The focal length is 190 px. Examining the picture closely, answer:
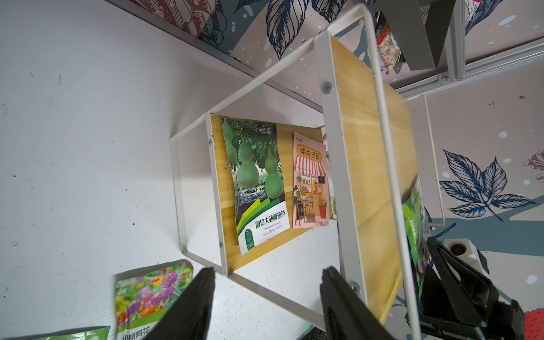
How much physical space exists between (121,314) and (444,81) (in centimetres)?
98.4

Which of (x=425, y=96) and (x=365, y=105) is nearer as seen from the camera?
(x=365, y=105)

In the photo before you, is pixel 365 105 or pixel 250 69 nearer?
pixel 365 105

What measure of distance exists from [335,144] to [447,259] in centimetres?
22.7

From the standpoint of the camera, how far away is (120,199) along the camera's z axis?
12.09 inches

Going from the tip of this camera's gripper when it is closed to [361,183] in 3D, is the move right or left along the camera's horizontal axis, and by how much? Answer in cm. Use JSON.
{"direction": "right", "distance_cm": 6.7}

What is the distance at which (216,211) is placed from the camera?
0.248m

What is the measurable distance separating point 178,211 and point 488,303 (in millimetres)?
444

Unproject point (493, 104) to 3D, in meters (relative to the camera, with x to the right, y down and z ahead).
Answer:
(0.663, -0.170, 0.563)

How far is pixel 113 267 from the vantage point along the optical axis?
29.2 cm

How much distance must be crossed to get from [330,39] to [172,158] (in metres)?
0.336

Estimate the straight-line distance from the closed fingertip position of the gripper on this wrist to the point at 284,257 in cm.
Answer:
50.4

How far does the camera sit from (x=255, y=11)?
42.7cm

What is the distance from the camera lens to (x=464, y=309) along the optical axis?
20.2 cm

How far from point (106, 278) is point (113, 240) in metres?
0.050

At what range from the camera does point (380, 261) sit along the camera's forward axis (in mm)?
147

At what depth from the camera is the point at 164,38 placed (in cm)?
38.3

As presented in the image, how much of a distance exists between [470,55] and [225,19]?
71.5 cm

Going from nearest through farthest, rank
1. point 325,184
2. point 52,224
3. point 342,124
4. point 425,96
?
1. point 342,124
2. point 52,224
3. point 325,184
4. point 425,96

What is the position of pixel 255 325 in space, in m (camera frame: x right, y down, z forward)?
(-0.031, 0.360, 0.462)

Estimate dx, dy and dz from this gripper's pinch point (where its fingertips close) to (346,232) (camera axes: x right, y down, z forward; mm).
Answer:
(52, -9, 32)

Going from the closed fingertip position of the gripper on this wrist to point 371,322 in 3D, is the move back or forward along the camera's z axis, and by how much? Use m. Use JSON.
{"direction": "back", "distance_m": 0.033}

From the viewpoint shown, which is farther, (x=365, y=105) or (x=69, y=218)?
(x=69, y=218)

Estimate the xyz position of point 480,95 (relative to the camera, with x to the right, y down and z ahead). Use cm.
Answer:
(64.7, -20.2, 58.3)

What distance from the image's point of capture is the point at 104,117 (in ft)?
0.998

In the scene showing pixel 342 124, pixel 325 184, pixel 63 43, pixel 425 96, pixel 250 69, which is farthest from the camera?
pixel 425 96

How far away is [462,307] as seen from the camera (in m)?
0.203
